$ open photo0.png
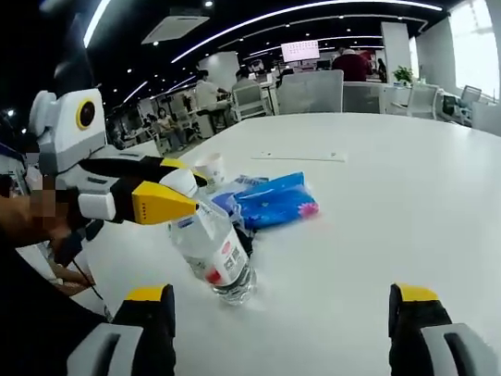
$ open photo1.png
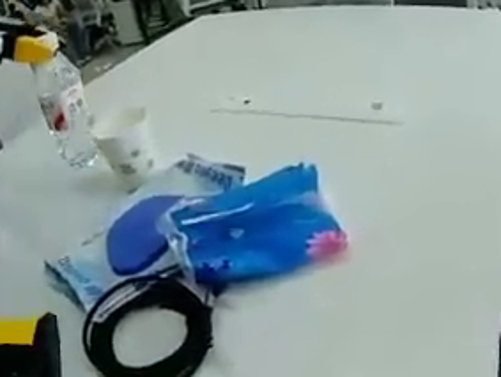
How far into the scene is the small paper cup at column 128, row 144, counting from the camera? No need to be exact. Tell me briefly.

About 419 mm.

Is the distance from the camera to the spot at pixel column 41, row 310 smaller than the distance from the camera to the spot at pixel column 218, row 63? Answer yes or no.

Yes

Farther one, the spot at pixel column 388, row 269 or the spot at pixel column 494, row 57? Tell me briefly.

The spot at pixel column 494, row 57 is further.

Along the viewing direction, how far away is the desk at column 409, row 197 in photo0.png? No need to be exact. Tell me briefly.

363 mm, roughly.

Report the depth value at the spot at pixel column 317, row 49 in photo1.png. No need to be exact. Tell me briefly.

It's roughly 715 mm from the lens.

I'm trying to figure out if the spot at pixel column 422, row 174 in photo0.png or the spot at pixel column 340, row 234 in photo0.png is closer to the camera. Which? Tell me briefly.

The spot at pixel column 340, row 234 in photo0.png is nearer the lens.

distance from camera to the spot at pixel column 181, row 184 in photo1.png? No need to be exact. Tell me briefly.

Roughly 436 mm.

